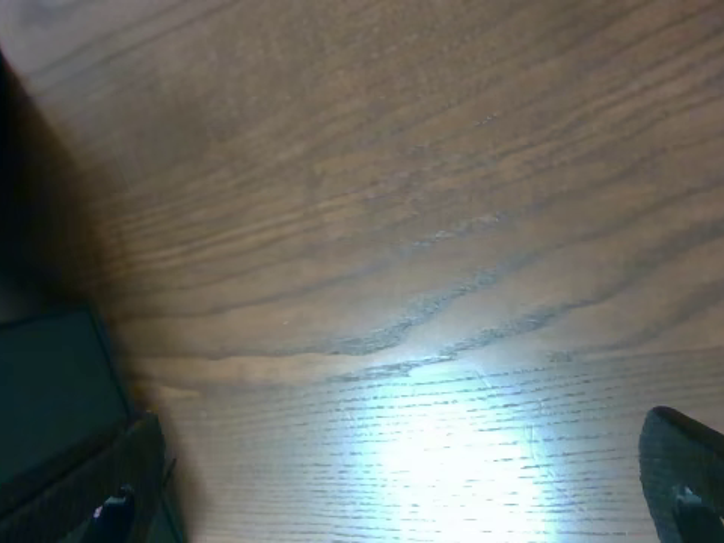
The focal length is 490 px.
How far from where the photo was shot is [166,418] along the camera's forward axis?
31.5 centimetres

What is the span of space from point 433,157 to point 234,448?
0.20 m

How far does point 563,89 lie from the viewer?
0.18 metres

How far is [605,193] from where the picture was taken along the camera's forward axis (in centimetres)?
17.8

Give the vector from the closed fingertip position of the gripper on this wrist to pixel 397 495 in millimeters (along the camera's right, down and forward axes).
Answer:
(12, 79, 152)

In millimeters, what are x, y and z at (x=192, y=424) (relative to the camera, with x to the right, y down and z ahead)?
(-103, 93, 305)

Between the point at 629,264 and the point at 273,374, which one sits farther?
the point at 273,374

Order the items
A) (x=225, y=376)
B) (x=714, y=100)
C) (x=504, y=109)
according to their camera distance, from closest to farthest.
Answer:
(x=714, y=100), (x=504, y=109), (x=225, y=376)

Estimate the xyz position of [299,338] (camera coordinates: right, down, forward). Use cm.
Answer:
(-3.2, 3.5, 25.5)

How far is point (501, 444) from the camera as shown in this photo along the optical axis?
0.22 metres

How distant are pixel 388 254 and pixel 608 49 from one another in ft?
0.39

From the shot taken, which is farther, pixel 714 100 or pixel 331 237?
pixel 331 237

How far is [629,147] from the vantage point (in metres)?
0.17

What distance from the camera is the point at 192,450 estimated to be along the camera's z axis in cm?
31.0

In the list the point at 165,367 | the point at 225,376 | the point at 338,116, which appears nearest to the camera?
the point at 338,116

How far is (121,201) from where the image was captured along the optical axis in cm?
29.6

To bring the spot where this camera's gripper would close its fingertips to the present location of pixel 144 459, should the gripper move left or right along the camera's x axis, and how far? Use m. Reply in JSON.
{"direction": "left", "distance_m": 0.046}

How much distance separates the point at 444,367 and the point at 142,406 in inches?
8.24

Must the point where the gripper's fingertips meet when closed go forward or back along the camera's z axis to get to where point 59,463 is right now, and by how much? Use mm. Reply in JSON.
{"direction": "back", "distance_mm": 19}

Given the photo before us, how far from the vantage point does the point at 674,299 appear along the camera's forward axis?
0.17 meters

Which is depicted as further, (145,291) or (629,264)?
(145,291)

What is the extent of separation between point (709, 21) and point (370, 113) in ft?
0.42

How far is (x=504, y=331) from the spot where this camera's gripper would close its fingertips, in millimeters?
124

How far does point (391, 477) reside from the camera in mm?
246

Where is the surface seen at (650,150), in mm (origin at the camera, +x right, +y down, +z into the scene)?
(104, -44, 168)

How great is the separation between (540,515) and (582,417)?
5.3 centimetres

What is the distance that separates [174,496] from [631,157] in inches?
12.95
